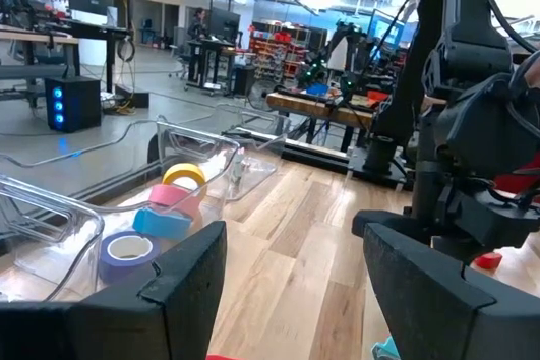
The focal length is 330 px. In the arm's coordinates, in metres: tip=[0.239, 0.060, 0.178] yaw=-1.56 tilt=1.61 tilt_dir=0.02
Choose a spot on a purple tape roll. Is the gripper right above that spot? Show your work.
Purple tape roll: at (130, 249)
Where the gripper would land: below the image
Error right in the image: about -0.131 m
Error up in the image: about 0.198 m
Image right, in the arm's axes = (cos(yaw), sin(yaw)) = (cos(-1.56), sin(-1.56)) = (0.011, -1.000)
Image up, in the arm's axes = (-sin(yaw), cos(yaw)) = (1.000, 0.011)
Move = error right * image right + error up * image up = -0.131 * (0.011, -1.000) + 0.198 * (1.000, 0.011) = (0.197, 0.133) m
Goal = tip + move = (0.239, 0.060) + (0.197, 0.133) = (0.436, 0.193) m
Length of the move = sqrt(0.197^2 + 0.133^2) = 0.238 m
Lined up (within 0.02 m)? 0.238 >= 0.02, so no
